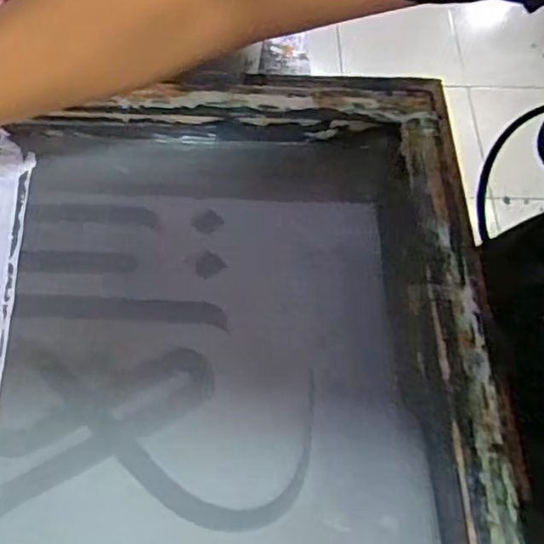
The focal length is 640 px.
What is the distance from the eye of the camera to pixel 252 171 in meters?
0.497

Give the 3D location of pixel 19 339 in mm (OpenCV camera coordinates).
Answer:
(-172, 47, 428)

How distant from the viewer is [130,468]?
1.379 feet

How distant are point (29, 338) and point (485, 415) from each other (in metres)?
0.285

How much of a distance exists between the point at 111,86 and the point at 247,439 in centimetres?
24.1

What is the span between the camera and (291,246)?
0.476m

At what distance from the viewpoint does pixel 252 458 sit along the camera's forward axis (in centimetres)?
43.5

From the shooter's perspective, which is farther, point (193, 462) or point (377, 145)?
point (377, 145)

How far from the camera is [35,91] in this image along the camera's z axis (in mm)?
307

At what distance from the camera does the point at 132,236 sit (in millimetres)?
469

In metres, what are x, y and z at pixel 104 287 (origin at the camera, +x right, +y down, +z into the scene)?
(-0.120, 0.011, 0.454)

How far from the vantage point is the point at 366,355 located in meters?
0.455

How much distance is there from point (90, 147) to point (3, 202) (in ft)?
0.263

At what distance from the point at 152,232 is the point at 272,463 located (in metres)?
0.171

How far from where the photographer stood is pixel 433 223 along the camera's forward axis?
46.6cm

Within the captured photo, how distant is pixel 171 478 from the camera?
1.392 feet

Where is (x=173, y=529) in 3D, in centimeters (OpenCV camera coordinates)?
(-6.2, 15.2, 41.6)

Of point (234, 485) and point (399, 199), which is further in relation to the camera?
point (399, 199)

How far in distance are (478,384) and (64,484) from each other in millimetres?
258

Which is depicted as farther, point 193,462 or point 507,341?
point 507,341

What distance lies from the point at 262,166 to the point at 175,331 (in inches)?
5.65
